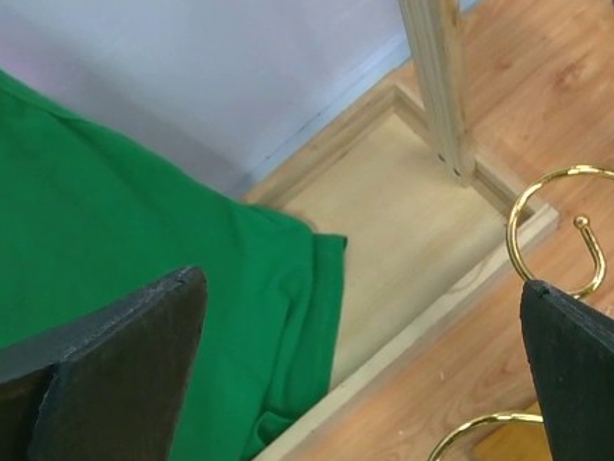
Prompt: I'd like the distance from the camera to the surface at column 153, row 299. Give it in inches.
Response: Maybe 5 in.

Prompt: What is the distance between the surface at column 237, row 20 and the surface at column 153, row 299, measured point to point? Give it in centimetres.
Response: It's about 44 cm.

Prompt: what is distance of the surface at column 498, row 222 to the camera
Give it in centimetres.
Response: Approximately 53 cm.

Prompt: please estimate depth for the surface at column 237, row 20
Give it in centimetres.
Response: It's roughly 51 cm from the lens.

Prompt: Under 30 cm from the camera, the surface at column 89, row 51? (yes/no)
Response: no

